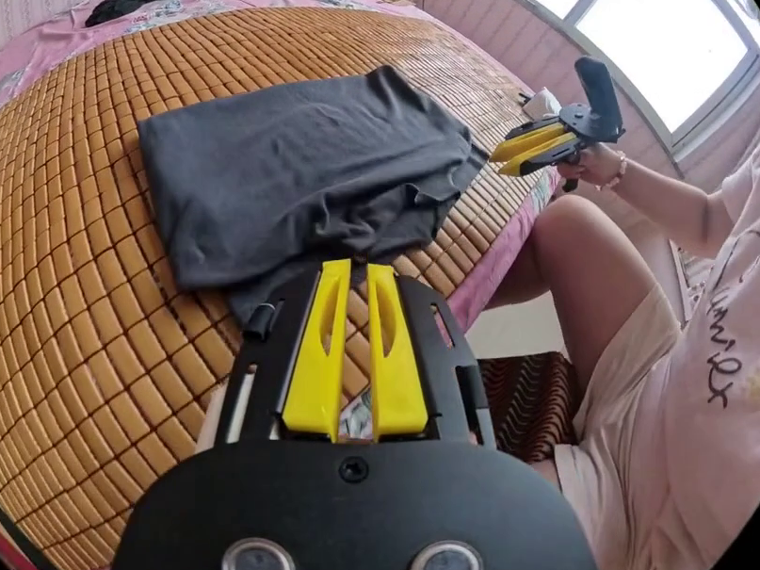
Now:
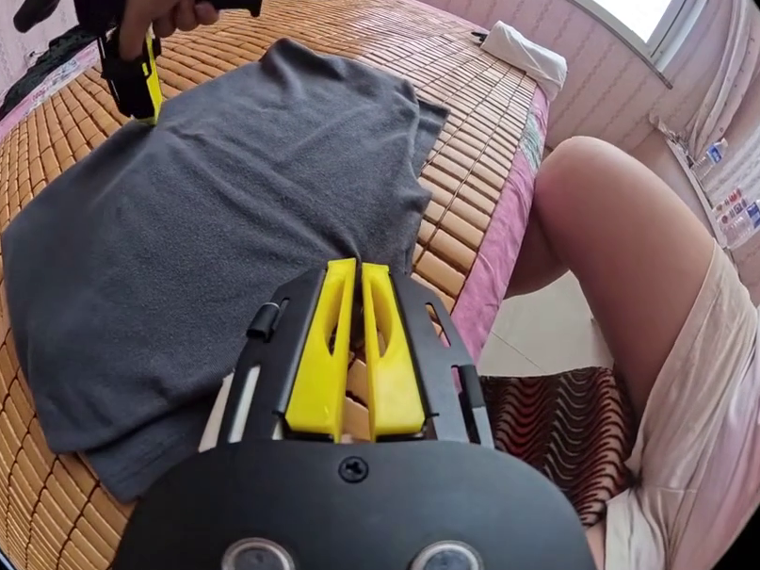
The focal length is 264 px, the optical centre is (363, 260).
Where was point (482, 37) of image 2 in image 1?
[527, 99]
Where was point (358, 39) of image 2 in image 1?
[433, 78]
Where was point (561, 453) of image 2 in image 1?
[518, 415]
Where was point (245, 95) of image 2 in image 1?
[360, 101]
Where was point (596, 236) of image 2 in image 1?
[568, 266]
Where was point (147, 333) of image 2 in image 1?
[298, 229]
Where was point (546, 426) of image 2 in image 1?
[508, 395]
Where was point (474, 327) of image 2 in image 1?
[480, 288]
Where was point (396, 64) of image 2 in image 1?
[458, 109]
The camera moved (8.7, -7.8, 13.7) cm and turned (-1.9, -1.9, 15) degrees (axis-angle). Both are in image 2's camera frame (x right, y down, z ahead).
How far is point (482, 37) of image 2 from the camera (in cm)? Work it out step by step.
In image 1: (527, 99)
Lens distortion: too large to triangulate
Depth by eye ≈ 62.0 cm
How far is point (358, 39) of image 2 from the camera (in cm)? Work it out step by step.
In image 1: (433, 78)
Lens distortion: too large to triangulate
Depth by eye ≈ 46.5 cm
